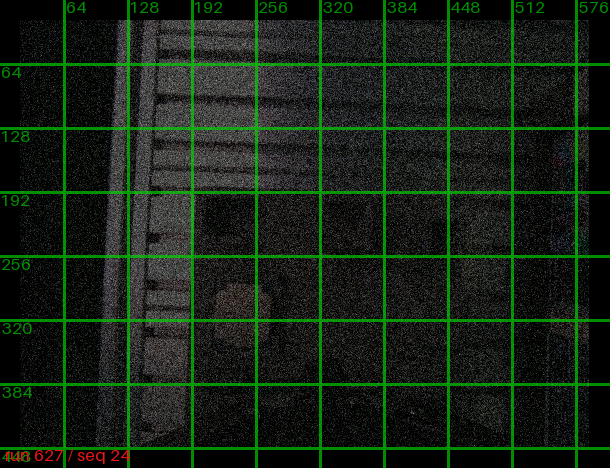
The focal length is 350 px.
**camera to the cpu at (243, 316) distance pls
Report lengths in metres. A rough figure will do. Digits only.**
0.28

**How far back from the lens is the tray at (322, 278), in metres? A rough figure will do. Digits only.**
0.29

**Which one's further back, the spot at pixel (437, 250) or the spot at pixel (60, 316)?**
spot at pixel (60, 316)

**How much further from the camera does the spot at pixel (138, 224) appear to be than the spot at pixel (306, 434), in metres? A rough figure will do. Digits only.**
0.21

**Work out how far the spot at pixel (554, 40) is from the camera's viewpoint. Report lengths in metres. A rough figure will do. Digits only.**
0.31

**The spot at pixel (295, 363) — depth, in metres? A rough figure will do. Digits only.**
0.29

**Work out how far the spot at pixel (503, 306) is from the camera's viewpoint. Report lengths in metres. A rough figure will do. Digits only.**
0.30

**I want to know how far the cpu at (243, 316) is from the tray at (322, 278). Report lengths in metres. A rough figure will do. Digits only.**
0.07

